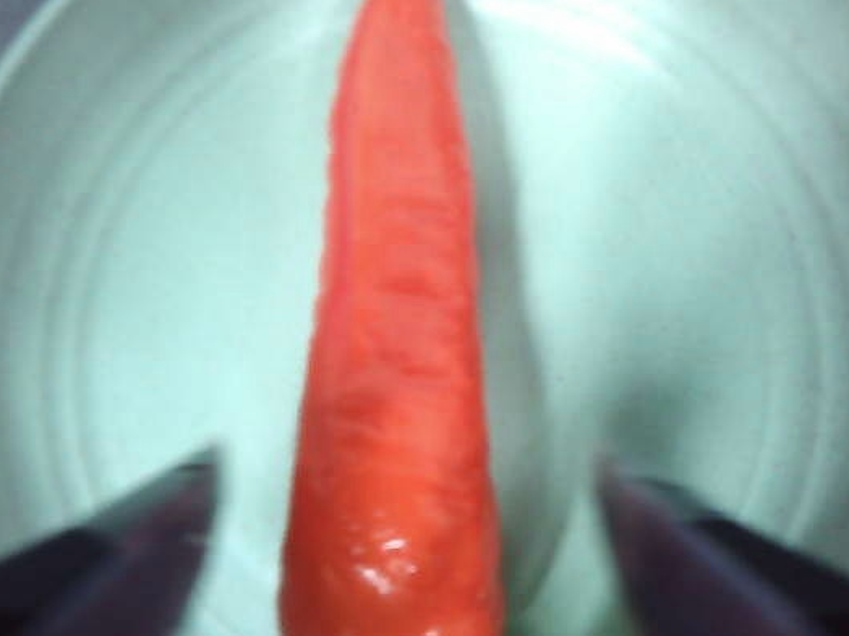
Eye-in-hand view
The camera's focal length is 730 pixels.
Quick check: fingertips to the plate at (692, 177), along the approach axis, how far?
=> 2.9 centimetres
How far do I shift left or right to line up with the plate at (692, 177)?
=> Right: 5.6 centimetres
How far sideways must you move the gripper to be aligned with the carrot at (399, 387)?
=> Left: 0.2 centimetres
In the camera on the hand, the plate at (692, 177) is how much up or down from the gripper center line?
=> Up: 4.7 centimetres
